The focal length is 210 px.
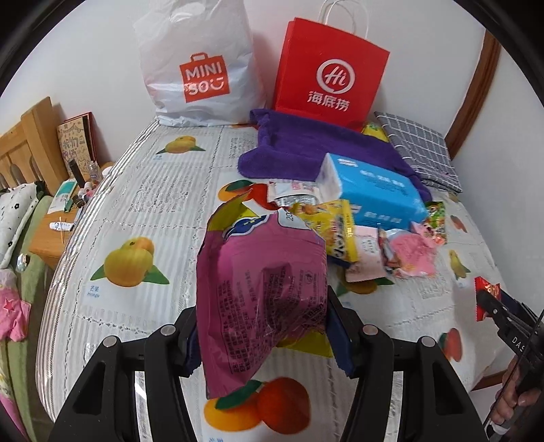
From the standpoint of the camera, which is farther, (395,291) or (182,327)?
(395,291)

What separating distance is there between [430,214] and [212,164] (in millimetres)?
365

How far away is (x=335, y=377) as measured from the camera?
5.63 inches

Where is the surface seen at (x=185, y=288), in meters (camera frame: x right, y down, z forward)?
(-0.073, 0.047, 0.173)

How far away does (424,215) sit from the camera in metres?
0.236

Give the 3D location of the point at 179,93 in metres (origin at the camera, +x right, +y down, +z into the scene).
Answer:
(-0.173, -0.277, 0.309)

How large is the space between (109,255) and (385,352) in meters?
0.238

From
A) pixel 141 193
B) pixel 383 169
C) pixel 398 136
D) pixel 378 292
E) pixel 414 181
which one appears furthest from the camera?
pixel 398 136

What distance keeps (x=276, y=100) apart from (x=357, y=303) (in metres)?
0.423

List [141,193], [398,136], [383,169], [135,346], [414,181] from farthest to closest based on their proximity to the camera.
[398,136] > [414,181] > [383,169] > [141,193] > [135,346]

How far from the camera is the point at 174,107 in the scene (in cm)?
32.9

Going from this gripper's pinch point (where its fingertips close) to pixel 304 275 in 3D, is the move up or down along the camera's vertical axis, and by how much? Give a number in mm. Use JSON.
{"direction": "up", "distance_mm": 18}

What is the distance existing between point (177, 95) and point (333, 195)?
0.348 meters

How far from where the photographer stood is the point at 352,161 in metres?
0.257

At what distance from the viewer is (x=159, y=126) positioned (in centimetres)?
36.9

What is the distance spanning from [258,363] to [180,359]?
0.101 feet

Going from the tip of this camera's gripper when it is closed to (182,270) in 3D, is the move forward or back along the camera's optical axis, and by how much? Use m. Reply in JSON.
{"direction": "forward", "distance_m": 0.053}

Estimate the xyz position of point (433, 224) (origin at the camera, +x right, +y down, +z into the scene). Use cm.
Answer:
(27.5, -2.0, 26.7)

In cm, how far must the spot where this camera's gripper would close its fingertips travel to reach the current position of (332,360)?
9.5

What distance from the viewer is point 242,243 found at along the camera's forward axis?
0.088 meters

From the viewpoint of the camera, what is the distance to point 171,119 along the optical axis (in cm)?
35.8

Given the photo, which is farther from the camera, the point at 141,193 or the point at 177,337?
the point at 141,193

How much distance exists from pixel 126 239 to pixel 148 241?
2.8 centimetres

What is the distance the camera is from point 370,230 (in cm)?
24.2

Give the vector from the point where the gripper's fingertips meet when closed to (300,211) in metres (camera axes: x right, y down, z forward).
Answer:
(0.029, -0.057, 0.053)

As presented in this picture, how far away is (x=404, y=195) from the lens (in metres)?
0.235

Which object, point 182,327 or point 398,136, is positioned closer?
point 182,327
